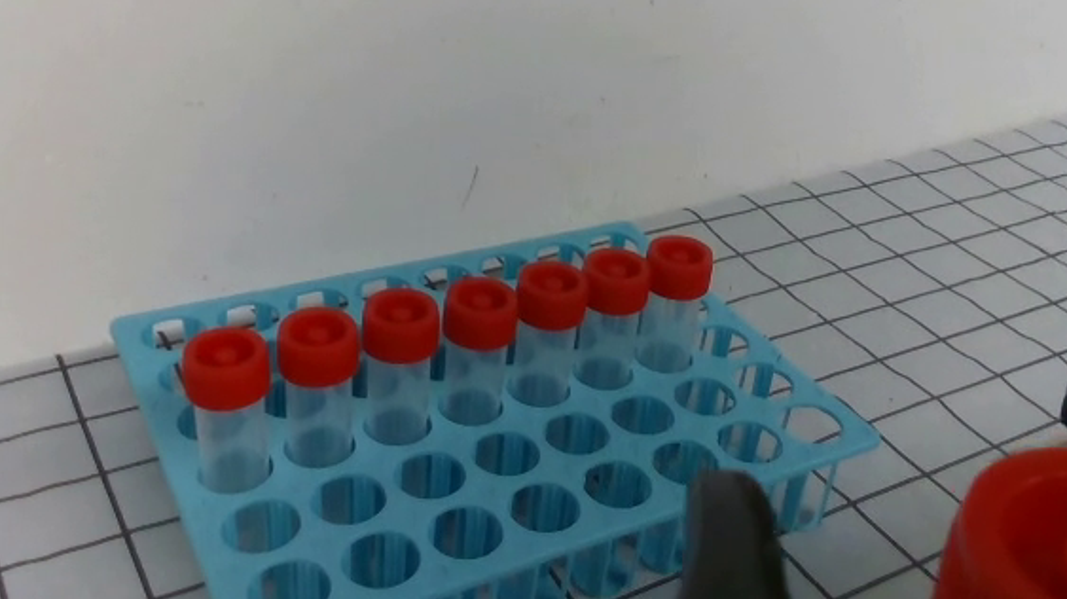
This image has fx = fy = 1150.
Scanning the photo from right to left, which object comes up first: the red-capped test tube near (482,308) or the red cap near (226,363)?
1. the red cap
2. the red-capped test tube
2
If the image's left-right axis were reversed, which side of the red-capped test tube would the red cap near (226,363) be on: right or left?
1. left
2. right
2
